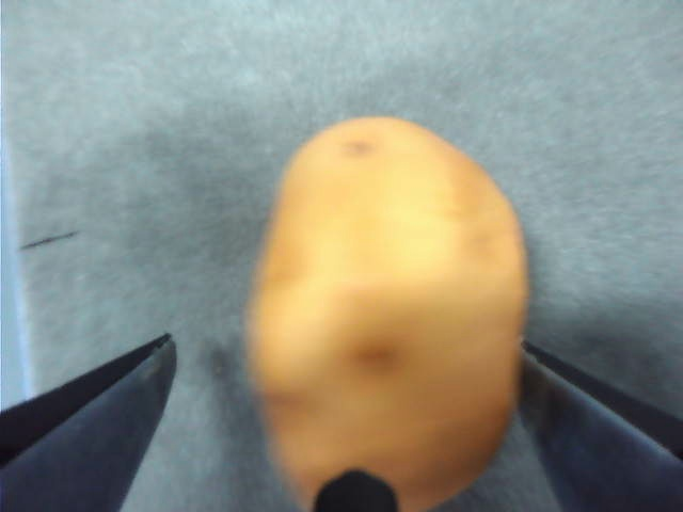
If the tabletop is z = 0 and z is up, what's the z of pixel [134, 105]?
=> approx. 0.0 centimetres
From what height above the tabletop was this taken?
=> approx. 14.0 centimetres
